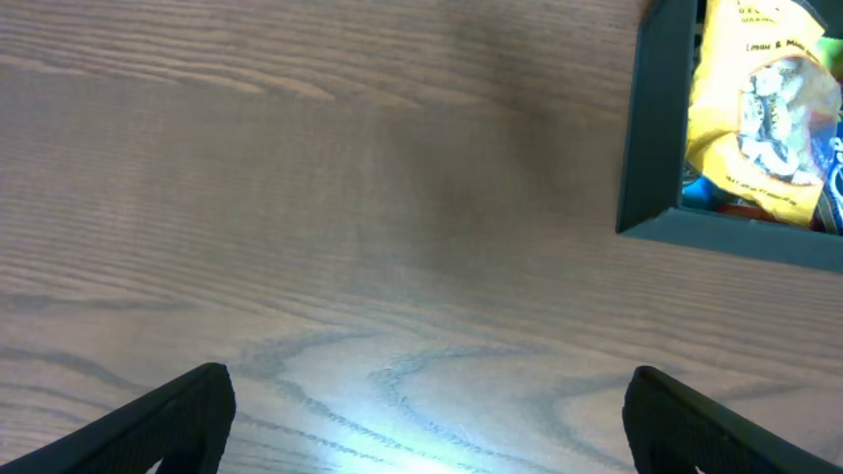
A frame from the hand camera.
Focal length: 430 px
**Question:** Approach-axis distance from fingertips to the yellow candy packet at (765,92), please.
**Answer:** 8.0 in

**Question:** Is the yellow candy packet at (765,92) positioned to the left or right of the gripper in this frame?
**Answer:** right

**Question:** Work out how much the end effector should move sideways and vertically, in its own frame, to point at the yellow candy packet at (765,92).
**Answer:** right by 8.3 in, then up by 1.5 in

